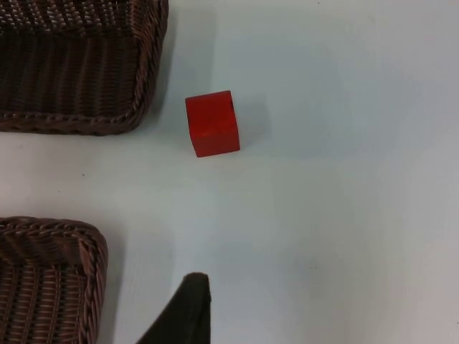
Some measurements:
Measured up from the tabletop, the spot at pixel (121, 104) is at 1.6 cm.
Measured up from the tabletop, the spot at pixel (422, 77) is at 0.0 cm.
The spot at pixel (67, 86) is 1.6 cm above the tabletop.
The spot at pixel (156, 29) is 6.6 cm above the tabletop.
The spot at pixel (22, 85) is 1.7 cm above the tabletop.
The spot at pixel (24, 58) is 1.7 cm above the tabletop.
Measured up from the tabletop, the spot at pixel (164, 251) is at 0.0 cm.
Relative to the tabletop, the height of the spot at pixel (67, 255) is 3.0 cm.
